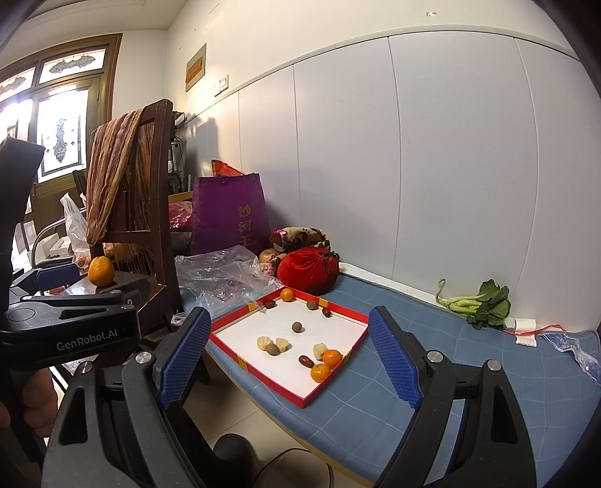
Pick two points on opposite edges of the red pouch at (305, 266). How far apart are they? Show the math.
Real span ≈ 16.3 cm
Edges: (283, 259), (336, 277)
Apparent span = √((336 − 283)² + (277 − 259)²) = 56 px
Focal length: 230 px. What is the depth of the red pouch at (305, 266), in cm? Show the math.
Distance from the camera = focal length × real span / apparent span = 230 × 16.3 / 56 = 66.9 cm
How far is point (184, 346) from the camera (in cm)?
8.5
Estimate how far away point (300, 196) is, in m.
0.858
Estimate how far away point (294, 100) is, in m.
0.734
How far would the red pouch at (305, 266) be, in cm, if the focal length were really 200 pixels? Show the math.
Distance from the camera = focal length × real span / apparent span = 200 × 16.3 / 56 = 58.2 cm
